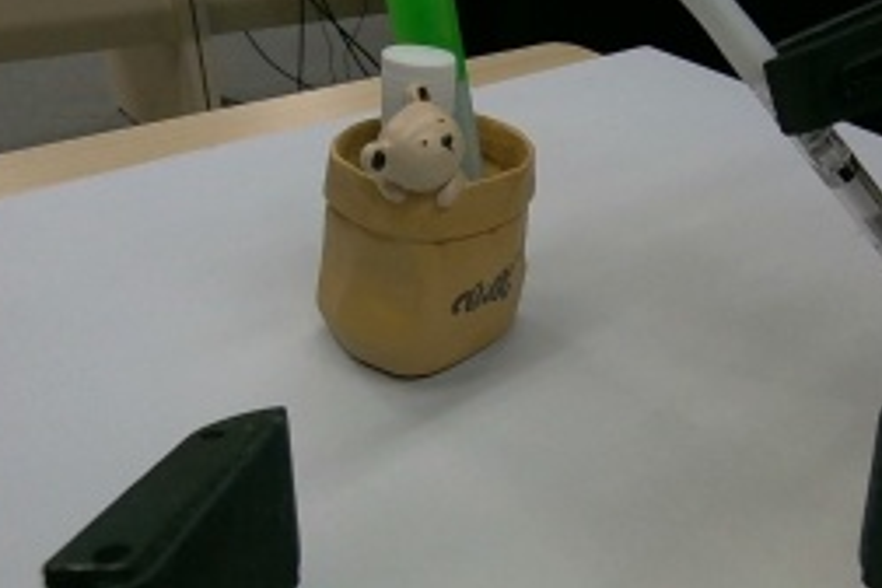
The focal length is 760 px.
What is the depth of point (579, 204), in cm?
42.3
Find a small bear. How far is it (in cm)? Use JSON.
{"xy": [414, 152], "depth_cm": 23.1}
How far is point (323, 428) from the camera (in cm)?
27.2
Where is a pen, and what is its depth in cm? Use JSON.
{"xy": [740, 40], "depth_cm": 22.6}
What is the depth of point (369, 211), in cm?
25.6
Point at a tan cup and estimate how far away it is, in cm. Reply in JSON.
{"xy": [421, 264], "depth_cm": 26.4}
